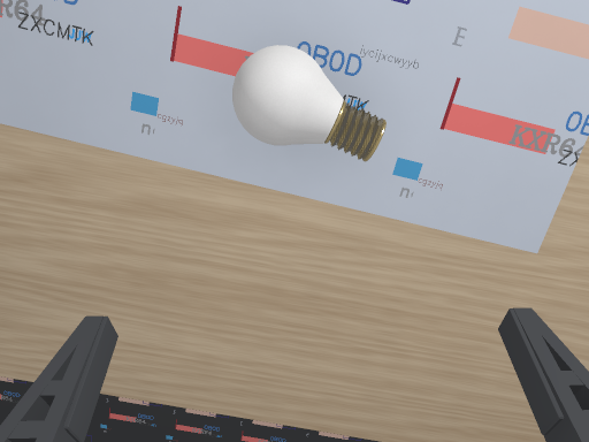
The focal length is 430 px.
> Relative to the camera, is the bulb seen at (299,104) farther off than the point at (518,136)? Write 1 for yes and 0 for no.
0
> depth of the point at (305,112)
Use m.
about 0.211 meters
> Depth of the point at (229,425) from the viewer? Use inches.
about 57.6 inches
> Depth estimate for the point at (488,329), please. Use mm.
about 295 millimeters
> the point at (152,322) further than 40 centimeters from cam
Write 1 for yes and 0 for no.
0
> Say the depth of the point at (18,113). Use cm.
about 26.2 centimeters
